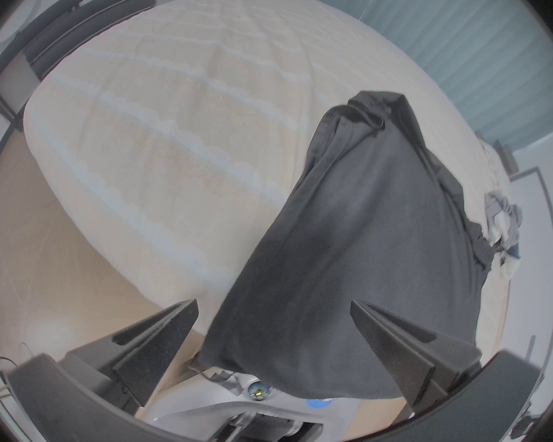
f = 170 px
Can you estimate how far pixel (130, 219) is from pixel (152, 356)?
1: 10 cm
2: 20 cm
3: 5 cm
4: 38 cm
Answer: 1
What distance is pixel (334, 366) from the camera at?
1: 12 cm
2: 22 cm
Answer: 1
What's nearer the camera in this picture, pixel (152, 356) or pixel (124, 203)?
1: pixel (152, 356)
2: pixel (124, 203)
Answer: 1
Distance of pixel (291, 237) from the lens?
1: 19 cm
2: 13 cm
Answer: 2
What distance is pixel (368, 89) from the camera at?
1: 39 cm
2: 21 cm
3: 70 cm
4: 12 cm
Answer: 2
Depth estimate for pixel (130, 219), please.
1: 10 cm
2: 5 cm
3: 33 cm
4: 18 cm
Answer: 1
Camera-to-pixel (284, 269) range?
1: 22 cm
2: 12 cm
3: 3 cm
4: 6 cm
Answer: 2
